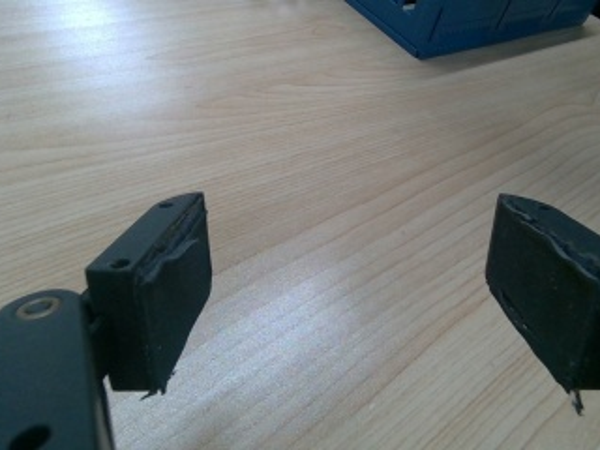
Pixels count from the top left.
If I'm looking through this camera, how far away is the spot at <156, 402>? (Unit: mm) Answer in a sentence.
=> It's 141 millimetres away.
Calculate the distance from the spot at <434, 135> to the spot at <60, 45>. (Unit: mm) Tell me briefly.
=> About 236 millimetres.
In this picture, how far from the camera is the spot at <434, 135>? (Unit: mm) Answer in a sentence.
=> The camera is 254 millimetres from the spot at <434, 135>.
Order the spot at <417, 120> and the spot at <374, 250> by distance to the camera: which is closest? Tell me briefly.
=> The spot at <374, 250>.
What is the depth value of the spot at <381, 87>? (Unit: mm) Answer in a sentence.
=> I'd estimate 279 millimetres.
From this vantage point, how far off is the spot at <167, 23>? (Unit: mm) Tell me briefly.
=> Around 289 millimetres.
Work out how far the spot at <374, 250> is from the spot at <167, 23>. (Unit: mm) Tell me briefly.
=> About 221 millimetres, straight-line.
